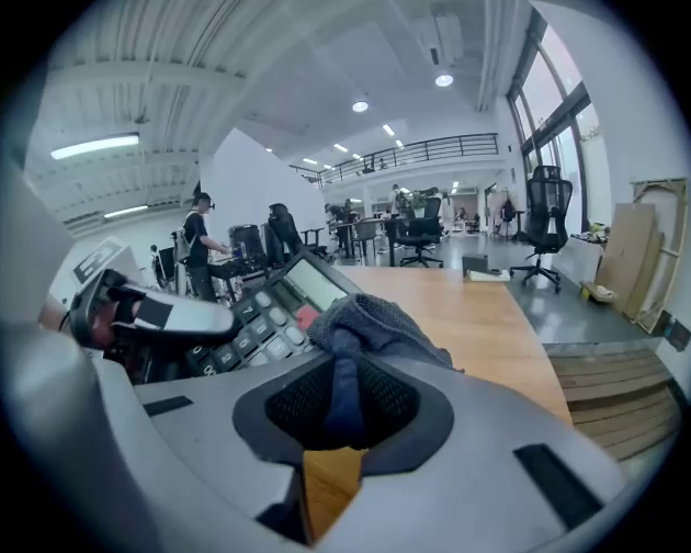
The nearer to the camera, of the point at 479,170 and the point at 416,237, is the point at 416,237.
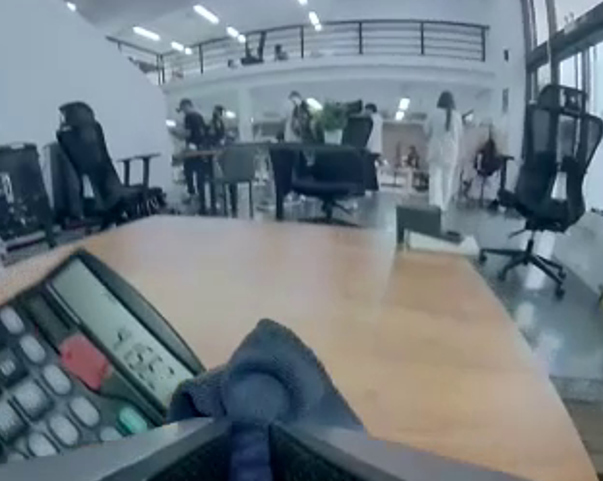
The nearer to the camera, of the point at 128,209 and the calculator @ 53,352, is the calculator @ 53,352.
